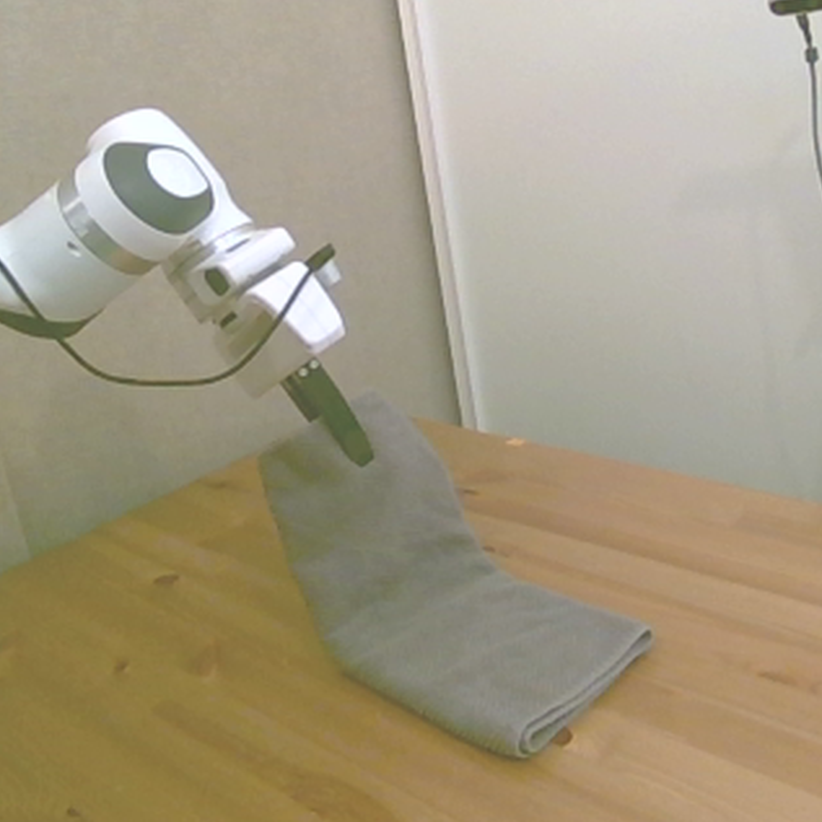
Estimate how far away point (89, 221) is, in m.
0.752
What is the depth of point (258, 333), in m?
0.865
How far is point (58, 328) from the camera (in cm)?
80.1
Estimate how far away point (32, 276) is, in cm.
76.9
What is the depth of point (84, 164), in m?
0.764
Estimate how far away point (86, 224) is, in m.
0.753
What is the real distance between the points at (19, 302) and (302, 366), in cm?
22.3
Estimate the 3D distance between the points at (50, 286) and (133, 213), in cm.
9.1
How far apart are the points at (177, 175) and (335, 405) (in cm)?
23.4
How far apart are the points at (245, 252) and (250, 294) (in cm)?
3.3
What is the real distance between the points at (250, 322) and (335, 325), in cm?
10.1
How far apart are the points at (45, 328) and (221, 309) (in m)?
0.137
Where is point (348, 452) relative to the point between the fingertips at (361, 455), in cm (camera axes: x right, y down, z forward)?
-0.9, -0.4, -1.2
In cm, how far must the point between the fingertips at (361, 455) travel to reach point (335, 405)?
5.2
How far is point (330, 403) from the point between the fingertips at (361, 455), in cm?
5.6
